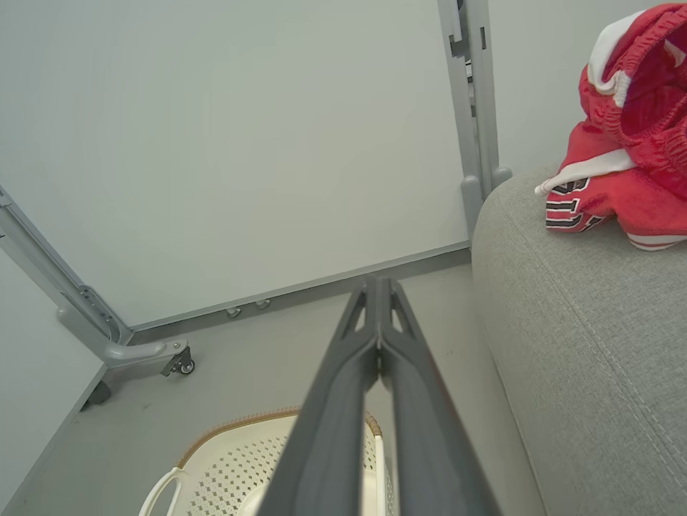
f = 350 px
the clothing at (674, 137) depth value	216 millimeters
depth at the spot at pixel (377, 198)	756 millimeters
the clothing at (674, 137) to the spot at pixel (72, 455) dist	1117 millimeters
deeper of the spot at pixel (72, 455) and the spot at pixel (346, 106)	the spot at pixel (72, 455)
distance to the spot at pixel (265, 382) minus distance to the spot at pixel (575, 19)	200 millimeters
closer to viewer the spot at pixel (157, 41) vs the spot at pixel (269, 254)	the spot at pixel (157, 41)
